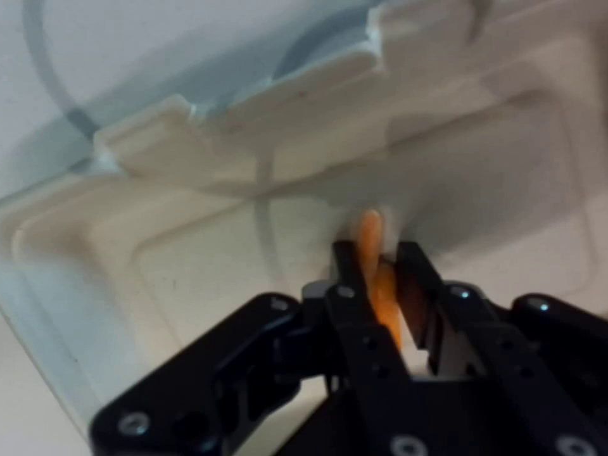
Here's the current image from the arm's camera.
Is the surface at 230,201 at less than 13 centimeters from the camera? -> No
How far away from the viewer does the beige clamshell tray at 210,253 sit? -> 17.6 centimeters
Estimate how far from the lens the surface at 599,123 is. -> 15.5 centimeters
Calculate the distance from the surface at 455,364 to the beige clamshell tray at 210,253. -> 9.9 centimeters
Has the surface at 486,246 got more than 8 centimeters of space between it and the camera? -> Yes
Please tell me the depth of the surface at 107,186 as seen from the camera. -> 15.5 centimeters
